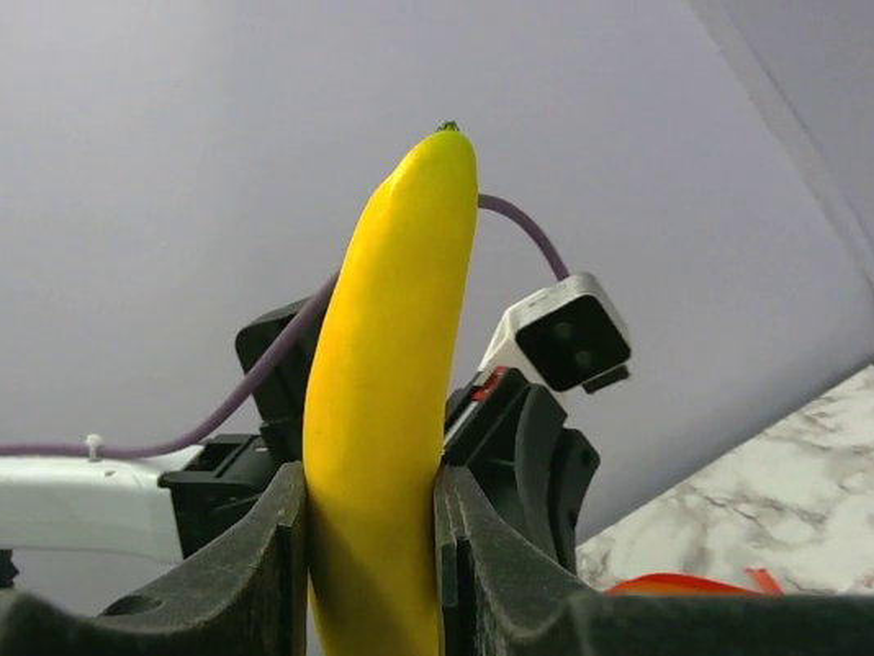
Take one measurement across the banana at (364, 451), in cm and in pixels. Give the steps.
Actual size: about 2.8 cm
Opposite edges: (304, 449), (441, 454)
Apparent size = sqrt((441 - 304)^2 + (454 - 449)^2) = 137 px
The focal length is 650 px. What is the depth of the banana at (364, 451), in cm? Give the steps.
Distance from the camera = focal length * actual size / apparent size = 650 * 2.8 / 137 = 13.3 cm
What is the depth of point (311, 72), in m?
0.605
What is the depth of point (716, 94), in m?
0.610
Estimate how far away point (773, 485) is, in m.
0.574
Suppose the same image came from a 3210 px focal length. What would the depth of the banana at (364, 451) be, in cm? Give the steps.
Distance from the camera = focal length * actual size / apparent size = 3210 * 2.8 / 137 = 65.6 cm
